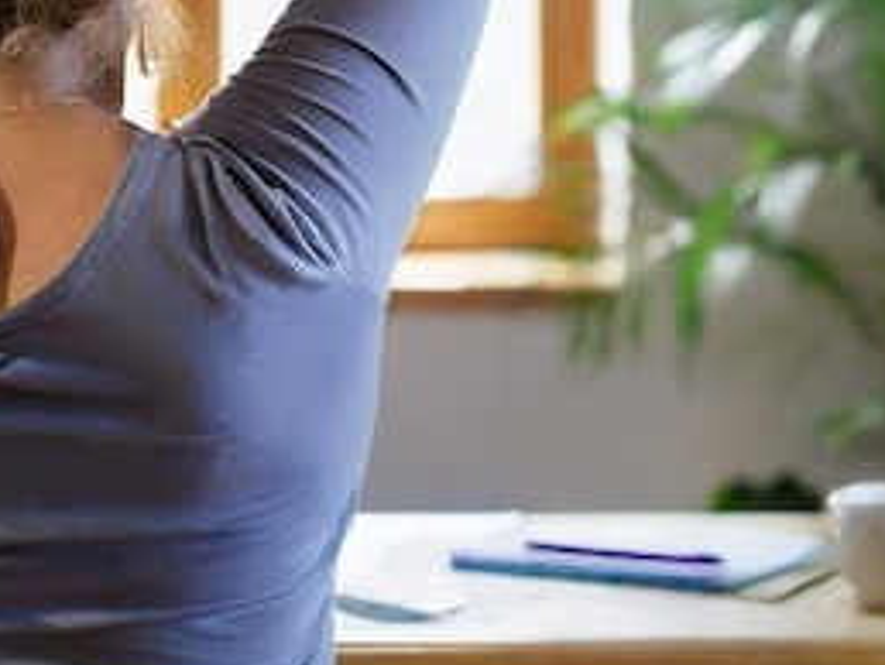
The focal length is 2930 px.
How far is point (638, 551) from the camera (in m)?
2.229
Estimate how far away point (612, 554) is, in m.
2.209
